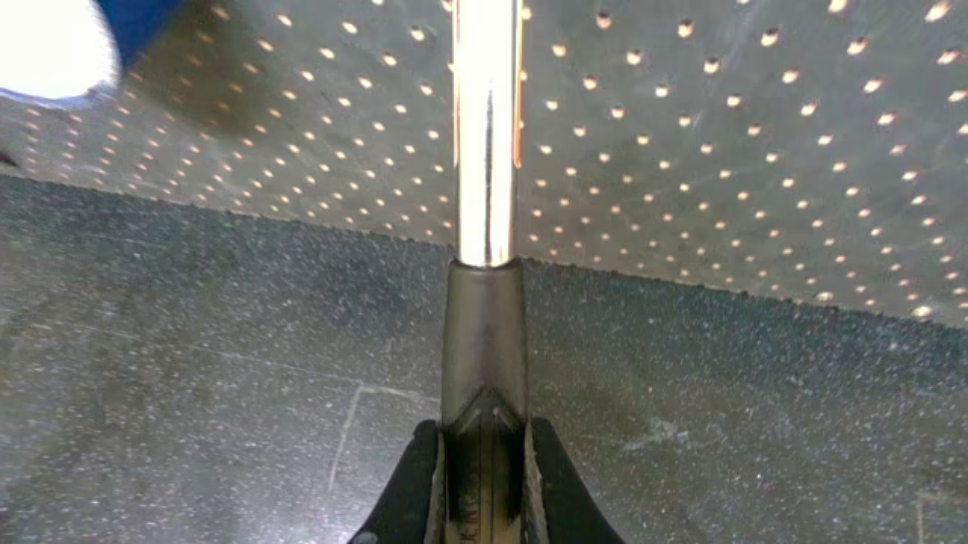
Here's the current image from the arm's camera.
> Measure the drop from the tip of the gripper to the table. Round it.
Approx. 0.19 m.
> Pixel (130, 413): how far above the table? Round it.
Approx. 0.00 m.
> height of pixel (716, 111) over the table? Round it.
Approx. 0.14 m.
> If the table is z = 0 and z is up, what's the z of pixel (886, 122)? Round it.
Approx. 0.14 m.
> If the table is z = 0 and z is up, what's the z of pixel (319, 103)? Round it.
Approx. 0.11 m.
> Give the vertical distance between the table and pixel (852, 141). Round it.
Approx. 0.13 m.
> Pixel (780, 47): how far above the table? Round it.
Approx. 0.17 m.
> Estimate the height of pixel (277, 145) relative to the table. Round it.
Approx. 0.08 m.
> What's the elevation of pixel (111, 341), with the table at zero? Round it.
Approx. 0.00 m.
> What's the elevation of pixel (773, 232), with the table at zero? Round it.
Approx. 0.07 m.
